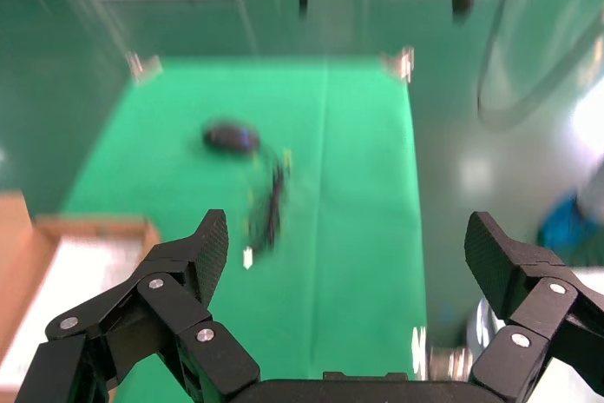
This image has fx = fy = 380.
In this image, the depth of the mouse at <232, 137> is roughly 0.651 m.
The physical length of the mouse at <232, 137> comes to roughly 0.099 m.
